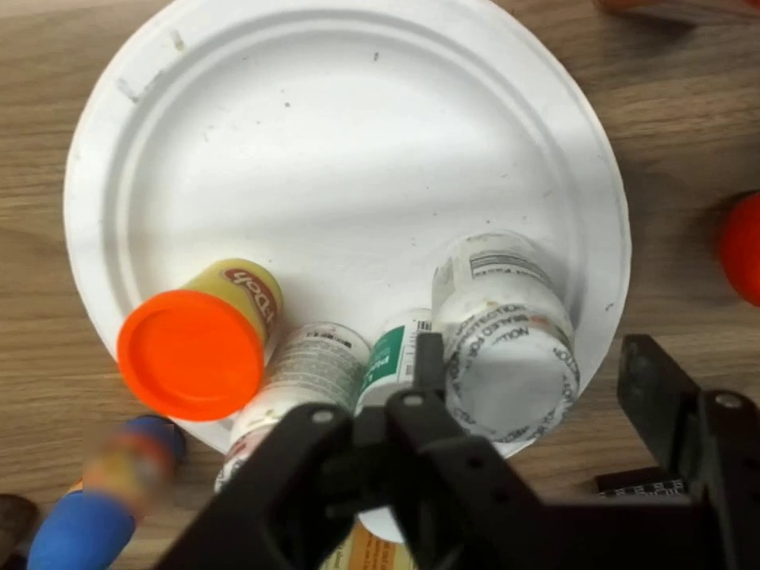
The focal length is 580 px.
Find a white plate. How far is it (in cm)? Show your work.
Location: (347, 143)
Endpoints: (68, 160), (624, 198)
Size in pixels = √((624 − 68)² + (198 − 160)²) = 557 px
Physical size ≈ 20.3 cm
Depth = focal length × physical size / size in pixels = 580 × 20.3 / 557 = 21.1 cm
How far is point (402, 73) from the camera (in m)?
0.212
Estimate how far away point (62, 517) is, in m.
0.227
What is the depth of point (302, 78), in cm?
21.4
